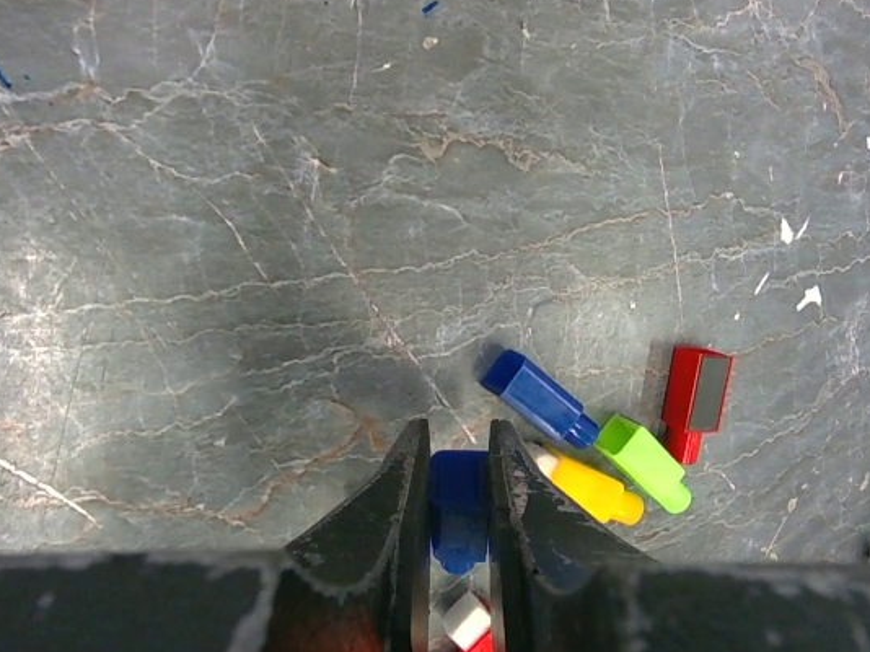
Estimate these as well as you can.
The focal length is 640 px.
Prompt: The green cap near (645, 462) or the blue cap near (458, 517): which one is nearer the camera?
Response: the blue cap

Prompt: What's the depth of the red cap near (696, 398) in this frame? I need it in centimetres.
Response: 18 centimetres

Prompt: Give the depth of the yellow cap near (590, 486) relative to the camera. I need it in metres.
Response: 0.17 metres

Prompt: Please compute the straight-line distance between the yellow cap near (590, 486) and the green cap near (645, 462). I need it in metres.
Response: 0.02 metres

